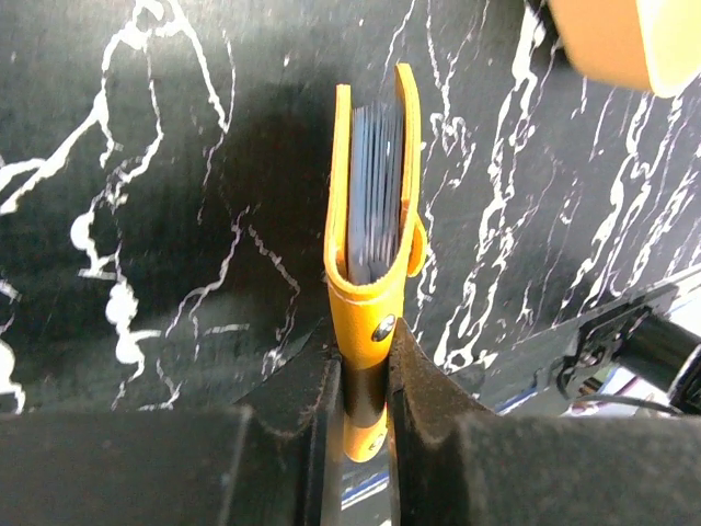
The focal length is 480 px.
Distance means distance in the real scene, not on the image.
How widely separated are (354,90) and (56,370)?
4.94 inches

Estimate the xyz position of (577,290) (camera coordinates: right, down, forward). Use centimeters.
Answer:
(17.1, 2.1, 34.7)

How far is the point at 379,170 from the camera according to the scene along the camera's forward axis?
107mm

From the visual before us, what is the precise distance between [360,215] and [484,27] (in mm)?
121

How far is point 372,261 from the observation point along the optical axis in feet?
0.322

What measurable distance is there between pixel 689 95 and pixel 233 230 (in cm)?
33.3

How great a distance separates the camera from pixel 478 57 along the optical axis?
183 mm

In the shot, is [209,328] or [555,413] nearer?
[209,328]

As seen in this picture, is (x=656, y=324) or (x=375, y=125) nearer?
(x=375, y=125)

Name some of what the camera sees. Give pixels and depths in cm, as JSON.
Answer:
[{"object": "card holder", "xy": [360, 312], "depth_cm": 9.4}]

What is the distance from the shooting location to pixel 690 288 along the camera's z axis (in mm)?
556

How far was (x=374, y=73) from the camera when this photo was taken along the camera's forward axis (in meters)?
0.159

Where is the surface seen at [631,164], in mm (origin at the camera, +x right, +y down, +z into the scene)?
(189, -66, 307)

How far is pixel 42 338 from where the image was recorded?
5.27 inches

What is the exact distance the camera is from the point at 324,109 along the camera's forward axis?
0.154 metres

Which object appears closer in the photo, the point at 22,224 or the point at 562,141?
the point at 22,224

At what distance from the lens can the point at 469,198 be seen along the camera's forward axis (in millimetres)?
219

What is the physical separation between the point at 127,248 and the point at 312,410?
0.290 feet
